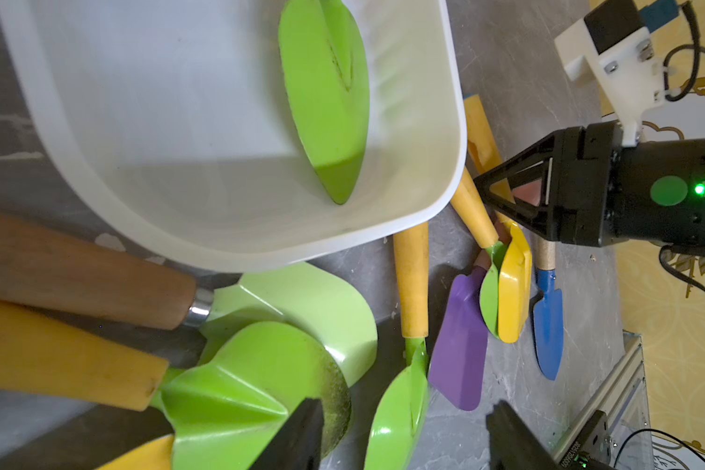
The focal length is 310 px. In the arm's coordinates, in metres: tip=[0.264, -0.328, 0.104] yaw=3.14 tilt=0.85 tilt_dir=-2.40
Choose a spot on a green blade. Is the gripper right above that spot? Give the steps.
Green blade: pixel (489, 288)
Going straight down, the gripper lands at: (297, 358)
Error right in the image ≈ 0.156 m
Error up in the image ≈ 0.024 m
Image right, in the arm's axes = (cos(yaw), sin(yaw)) = (cos(3.14), sin(3.14)) = (-1.000, 0.002)
Image up, in the arm's axes = (-sin(yaw), cos(yaw)) = (-0.002, -1.000)
Move = error right × image right + error up × image up = 0.156 × (-1.000, 0.002) + 0.024 × (-0.002, -1.000) = (-0.156, -0.024) m
Target = tip + move = (0.264, -0.328) + (-0.156, -0.024) = (0.108, -0.352) m
Length of the move = √((-0.156)² + (-0.024)²) = 0.158 m
Lined up (within 0.02 m)? 0.158 ≥ 0.02, so no
